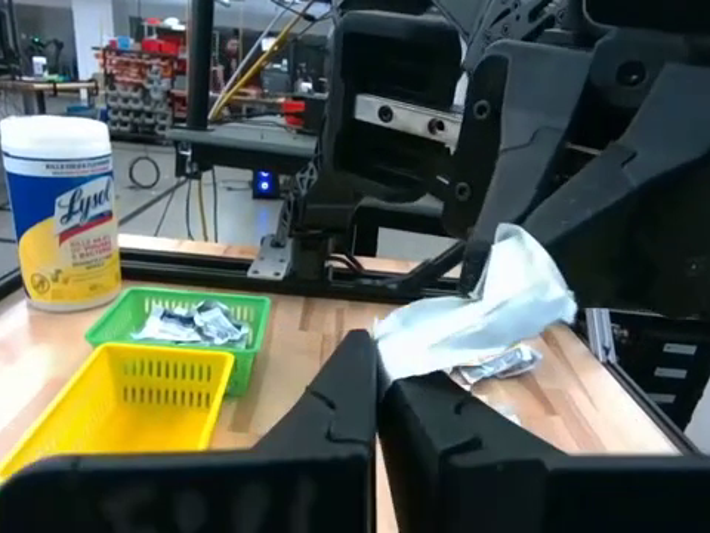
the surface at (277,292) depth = 66 centimeters
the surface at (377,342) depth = 10 centimeters
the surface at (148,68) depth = 422 centimeters
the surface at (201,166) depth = 103 centimeters
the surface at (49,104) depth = 415 centimeters
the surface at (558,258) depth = 10 centimeters
